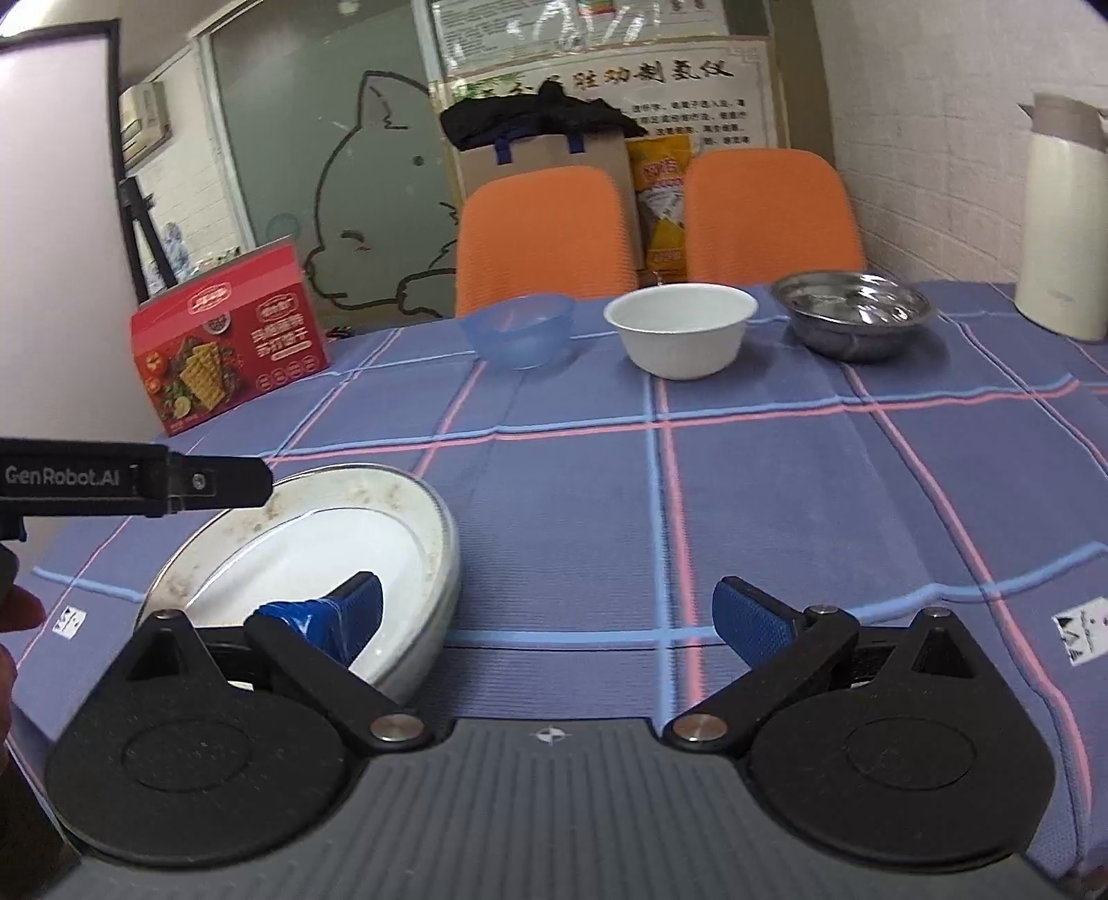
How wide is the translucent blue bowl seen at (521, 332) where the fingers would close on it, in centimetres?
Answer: I'd put it at 8.7 centimetres.
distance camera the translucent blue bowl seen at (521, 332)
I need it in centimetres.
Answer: Roughly 40.6 centimetres from the viewpoint.
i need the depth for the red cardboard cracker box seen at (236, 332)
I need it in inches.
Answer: Estimated at 19.4 inches.
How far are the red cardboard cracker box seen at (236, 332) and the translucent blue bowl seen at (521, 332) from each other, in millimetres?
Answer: I get 344 millimetres.
